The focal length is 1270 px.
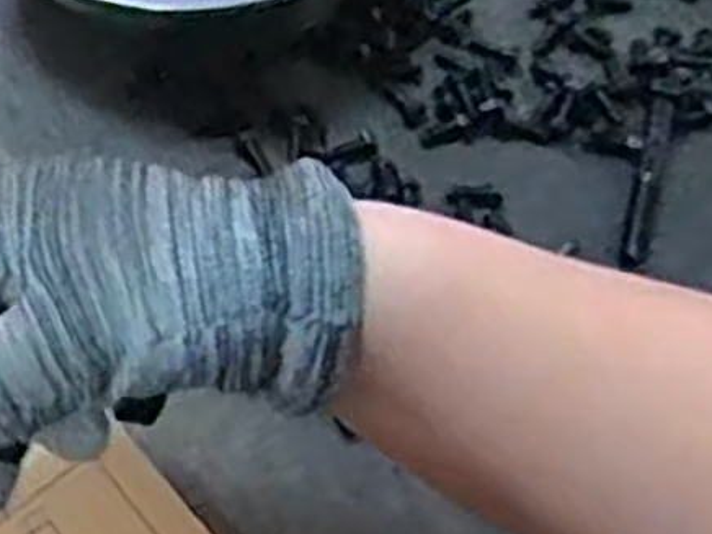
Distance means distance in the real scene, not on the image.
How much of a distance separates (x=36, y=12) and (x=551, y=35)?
0.709 ft

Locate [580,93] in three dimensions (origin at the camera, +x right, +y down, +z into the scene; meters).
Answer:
(0.086, -0.070, 0.537)

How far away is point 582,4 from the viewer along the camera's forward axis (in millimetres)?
572

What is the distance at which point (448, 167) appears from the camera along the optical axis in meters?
0.512

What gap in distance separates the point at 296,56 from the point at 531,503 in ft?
0.825

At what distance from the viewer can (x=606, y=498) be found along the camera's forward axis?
31.2 centimetres

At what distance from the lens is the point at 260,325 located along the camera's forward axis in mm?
293

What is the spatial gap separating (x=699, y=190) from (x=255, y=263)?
0.960 ft

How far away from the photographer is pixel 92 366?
0.280 meters

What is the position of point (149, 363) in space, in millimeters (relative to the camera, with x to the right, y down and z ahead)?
(-46, 22, 285)

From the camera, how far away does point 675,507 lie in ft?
1.019

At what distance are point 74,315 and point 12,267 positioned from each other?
0.069ft

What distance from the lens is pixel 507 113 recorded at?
0.529 m

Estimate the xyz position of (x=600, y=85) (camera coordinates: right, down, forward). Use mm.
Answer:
(94, -74, 541)

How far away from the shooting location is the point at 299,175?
0.304 metres

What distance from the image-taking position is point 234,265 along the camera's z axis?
0.289m
